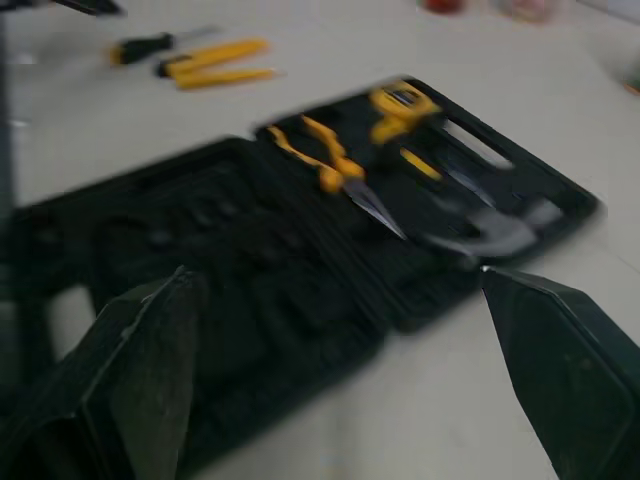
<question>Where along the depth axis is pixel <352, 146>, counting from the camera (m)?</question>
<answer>0.344 meters</answer>
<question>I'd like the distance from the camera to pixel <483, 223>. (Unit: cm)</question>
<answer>29.2 centimeters</answer>
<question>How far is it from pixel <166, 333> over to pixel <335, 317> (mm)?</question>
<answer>176 millimeters</answer>
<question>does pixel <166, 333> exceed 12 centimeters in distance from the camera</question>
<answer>No</answer>
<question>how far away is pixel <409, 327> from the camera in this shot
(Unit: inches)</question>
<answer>9.3 inches</answer>
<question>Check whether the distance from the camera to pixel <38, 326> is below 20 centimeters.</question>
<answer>No</answer>
